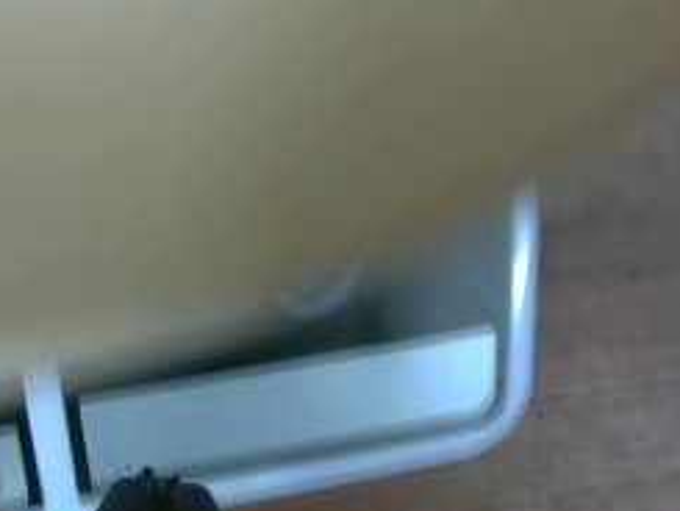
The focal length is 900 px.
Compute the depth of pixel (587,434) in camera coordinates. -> 17.8cm
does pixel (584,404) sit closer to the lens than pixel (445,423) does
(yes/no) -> No
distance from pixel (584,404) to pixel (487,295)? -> 4.4cm
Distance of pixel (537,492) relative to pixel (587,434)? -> 1.4cm
